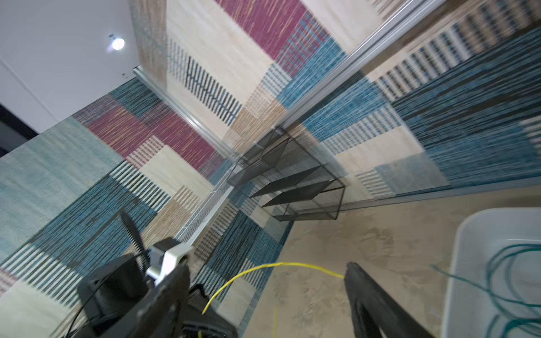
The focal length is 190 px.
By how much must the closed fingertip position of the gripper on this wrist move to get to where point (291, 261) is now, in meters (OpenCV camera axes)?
(0.093, 0.298, 0.652)

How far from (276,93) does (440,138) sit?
39.9cm

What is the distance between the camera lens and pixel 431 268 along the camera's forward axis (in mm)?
382

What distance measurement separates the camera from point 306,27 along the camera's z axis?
38.9 centimetres

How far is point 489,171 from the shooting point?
405 millimetres

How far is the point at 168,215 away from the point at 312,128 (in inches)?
24.43

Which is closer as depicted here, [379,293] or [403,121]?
[379,293]

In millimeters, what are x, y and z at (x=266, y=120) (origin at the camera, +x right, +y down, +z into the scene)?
(-5, -146, 644)

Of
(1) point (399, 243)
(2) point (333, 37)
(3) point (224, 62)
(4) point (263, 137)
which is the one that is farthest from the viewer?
(4) point (263, 137)

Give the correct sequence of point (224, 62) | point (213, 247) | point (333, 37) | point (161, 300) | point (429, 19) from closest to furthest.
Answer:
point (161, 300)
point (429, 19)
point (333, 37)
point (224, 62)
point (213, 247)

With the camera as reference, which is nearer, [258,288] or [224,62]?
[224,62]

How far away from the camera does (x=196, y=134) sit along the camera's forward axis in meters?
0.878

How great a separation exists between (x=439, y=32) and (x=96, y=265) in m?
1.013

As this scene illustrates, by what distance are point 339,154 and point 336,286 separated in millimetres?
353

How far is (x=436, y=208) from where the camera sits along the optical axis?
44.9 cm

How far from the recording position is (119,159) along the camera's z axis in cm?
71.0

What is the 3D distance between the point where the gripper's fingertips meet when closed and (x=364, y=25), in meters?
0.421

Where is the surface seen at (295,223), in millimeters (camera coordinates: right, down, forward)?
(131, 252, 903)

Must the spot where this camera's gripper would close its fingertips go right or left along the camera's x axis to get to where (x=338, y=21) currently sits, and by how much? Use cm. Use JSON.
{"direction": "right", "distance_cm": 13.4}

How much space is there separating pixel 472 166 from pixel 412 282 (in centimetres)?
27.1

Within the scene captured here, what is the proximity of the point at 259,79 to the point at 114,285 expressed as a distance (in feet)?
1.665

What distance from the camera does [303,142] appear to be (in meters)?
0.639

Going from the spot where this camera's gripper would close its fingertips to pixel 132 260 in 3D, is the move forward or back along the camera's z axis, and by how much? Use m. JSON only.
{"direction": "forward", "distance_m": 0.195}

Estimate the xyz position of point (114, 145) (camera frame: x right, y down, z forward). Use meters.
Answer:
(-0.574, -0.076, 0.714)

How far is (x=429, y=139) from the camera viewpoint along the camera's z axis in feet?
1.405

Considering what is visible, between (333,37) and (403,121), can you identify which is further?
(403,121)

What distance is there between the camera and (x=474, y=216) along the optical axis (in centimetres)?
32.5
